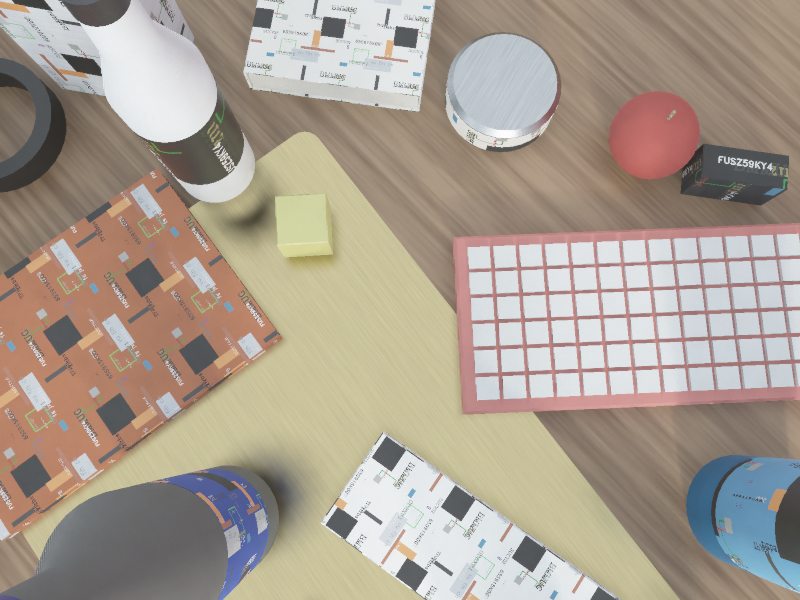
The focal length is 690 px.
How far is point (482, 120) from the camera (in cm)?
50.7
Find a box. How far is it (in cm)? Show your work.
Position in the image: (735, 174)
Edge pixels: (732, 200), (739, 149)
Span in the image = √((739 - 732)² + (200 - 149)²) = 51 px
Physical span ≈ 4.0 cm
Distance from the camera = focal length · physical span / span in the image = 690 · 4.0 / 51 = 54.1 cm
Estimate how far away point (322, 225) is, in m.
0.491
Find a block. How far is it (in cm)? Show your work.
Position in the image: (303, 225)
Edge pixels: (301, 195), (305, 255)
Span in the image = √((305 - 301)² + (255 - 195)²) = 60 px
Physical span ≈ 4.4 cm
Distance from the camera = focal length · physical span / span in the image = 690 · 4.4 / 60 = 50.6 cm
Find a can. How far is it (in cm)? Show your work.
Position in the image: (502, 91)
Edge pixels: (474, 145), (527, 38)
Span in the image = √((527 - 474)² + (145 - 38)²) = 119 px
Physical span ≈ 8.8 cm
Distance from the camera = focal length · physical span / span in the image = 690 · 8.8 / 119 = 51.0 cm
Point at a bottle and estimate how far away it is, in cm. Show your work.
Position in the image: (168, 98)
Edge pixels: (118, 114), (207, 66)
Span in the image = √((207 - 118)² + (114 - 66)²) = 101 px
Physical span ≈ 5.7 cm
Distance from the camera = focal length · physical span / span in the image = 690 · 5.7 / 101 = 38.9 cm
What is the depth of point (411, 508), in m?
0.430
